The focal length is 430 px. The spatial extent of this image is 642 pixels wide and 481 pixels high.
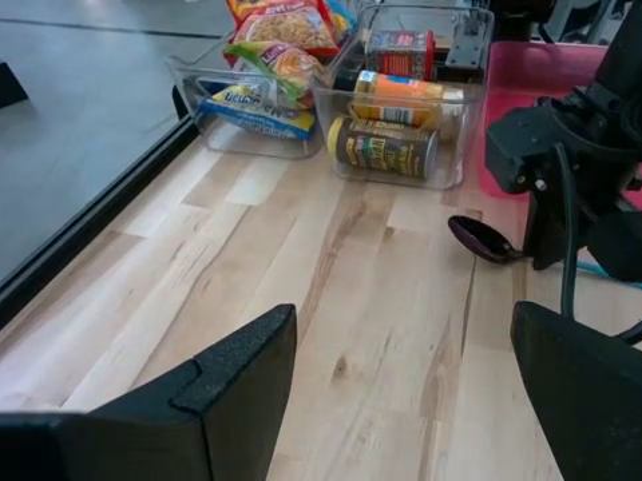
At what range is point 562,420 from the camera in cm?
8.0

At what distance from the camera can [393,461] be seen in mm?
262

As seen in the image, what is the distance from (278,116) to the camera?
1.651 ft

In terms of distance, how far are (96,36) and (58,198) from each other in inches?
85.44

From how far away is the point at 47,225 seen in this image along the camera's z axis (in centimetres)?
198.9

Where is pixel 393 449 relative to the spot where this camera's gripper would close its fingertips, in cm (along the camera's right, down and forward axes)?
(2.4, 11.2, 16.0)

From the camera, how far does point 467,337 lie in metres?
0.317

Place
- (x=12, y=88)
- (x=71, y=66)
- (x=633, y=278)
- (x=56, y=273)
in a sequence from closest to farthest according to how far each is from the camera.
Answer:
(x=633, y=278), (x=56, y=273), (x=12, y=88), (x=71, y=66)

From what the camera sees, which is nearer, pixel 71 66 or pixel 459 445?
pixel 459 445

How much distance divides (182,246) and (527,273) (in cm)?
31.4

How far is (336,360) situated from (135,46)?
12.422 ft

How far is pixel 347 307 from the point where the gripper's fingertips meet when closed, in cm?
24.5

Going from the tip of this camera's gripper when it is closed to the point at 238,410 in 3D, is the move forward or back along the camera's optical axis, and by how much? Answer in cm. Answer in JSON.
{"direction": "back", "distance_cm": 3.6}

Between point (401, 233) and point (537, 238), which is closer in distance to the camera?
point (537, 238)

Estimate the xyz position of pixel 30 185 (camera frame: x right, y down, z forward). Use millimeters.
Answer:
(-1388, -266, 2225)

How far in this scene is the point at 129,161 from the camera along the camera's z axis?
2.302 metres

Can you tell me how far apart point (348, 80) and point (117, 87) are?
2953mm

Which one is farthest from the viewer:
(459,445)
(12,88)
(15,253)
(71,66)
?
(71,66)

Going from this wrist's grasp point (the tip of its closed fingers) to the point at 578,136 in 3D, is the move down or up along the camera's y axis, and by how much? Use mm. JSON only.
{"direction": "up", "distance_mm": 86}

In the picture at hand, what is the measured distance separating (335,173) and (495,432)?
1.017ft

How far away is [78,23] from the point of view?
3923 mm

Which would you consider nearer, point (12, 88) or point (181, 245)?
point (181, 245)

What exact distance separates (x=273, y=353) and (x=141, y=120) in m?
2.802

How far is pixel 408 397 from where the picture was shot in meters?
0.290

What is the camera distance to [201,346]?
0.341 m

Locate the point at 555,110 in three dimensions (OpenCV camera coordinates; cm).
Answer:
(16.1, -9.0, 28.1)

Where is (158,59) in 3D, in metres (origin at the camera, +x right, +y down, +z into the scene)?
(-1.155, -1.301, 3.241)
